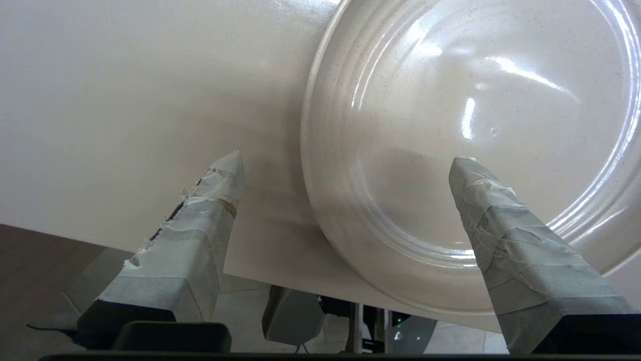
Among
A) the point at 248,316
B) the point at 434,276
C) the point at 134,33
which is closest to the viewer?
the point at 134,33

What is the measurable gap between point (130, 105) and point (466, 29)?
172 mm

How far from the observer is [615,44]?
0.542 feet

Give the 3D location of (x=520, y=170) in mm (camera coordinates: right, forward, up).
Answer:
(108, 174, 7)

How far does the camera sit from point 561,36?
0.16 meters

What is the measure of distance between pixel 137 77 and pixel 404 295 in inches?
7.49

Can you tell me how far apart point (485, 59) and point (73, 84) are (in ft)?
0.67

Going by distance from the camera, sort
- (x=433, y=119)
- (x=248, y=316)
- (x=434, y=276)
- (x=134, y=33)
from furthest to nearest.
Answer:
(x=248, y=316) > (x=434, y=276) > (x=433, y=119) > (x=134, y=33)

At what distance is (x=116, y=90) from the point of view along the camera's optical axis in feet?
0.52

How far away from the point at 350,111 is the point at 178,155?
0.314 feet

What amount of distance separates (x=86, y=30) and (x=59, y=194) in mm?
89

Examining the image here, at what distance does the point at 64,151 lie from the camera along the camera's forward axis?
169 mm

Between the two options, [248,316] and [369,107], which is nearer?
[369,107]

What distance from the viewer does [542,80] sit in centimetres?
16.9

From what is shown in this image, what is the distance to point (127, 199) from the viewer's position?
0.18 m

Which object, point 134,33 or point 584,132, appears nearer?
point 134,33

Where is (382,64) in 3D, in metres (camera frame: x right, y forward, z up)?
(0.032, 0.164, 0.060)

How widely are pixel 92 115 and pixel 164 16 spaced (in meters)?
0.06

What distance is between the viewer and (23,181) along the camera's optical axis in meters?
0.17

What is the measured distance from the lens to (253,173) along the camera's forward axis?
0.18 meters

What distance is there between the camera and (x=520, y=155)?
0.17 metres

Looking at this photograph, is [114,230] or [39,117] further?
[114,230]

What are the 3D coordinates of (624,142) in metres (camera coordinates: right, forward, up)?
(0.176, 0.185, 0.024)
